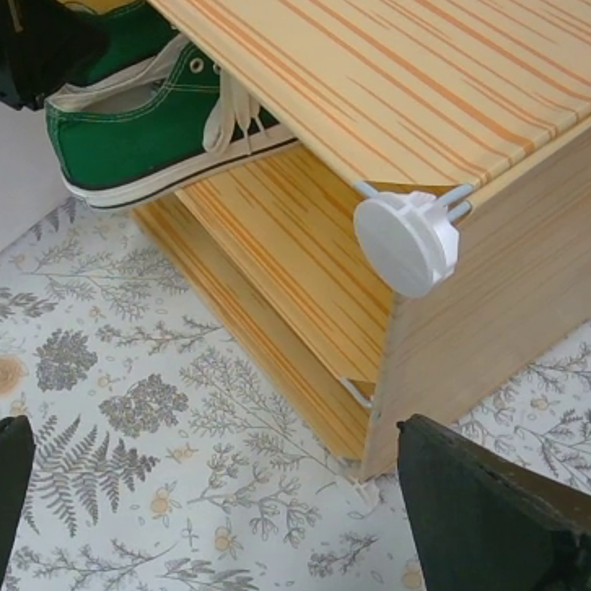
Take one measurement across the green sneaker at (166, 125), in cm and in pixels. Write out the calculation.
Physical size: about 7.8 cm
Opposite edges: (143, 66), (188, 181)
Size in the image = sqrt((188 - 143)^2 + (181 - 66)^2) = 123 px
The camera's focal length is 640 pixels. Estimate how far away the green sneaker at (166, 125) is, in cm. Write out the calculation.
Distance = focal length * physical size / size in the image = 640 * 7.8 / 123 = 40.6 cm
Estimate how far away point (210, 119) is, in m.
0.418
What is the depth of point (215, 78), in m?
0.419
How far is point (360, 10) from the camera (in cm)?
25.4
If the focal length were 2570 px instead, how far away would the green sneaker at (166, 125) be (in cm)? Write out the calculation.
Distance = focal length * physical size / size in the image = 2570 * 7.8 / 123 = 163.0 cm
